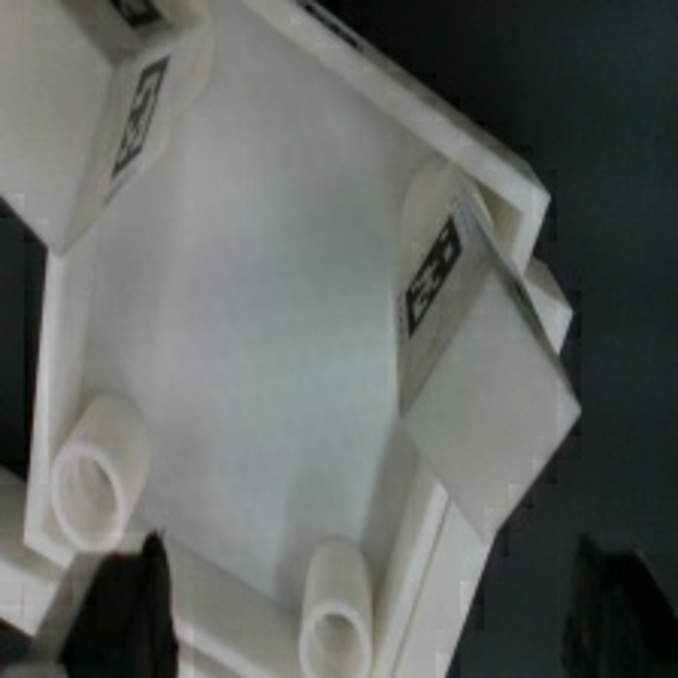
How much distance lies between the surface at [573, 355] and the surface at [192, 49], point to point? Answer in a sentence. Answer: The segment joining the surface at [573, 355] and the surface at [192, 49] has a length of 0.169 meters.
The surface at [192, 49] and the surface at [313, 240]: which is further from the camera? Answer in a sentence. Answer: Of the surface at [192, 49] and the surface at [313, 240], the one farther from the camera is the surface at [313, 240].
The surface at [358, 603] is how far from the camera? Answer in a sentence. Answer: The camera is separated from the surface at [358, 603] by 0.215 meters.
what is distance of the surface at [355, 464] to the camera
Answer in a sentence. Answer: From the lens, the surface at [355, 464] is about 0.224 meters away.
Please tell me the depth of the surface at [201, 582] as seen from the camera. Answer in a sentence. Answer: From the lens, the surface at [201, 582] is about 0.231 meters away.
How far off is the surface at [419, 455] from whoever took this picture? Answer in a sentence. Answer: The photo places the surface at [419, 455] at a depth of 0.220 meters.
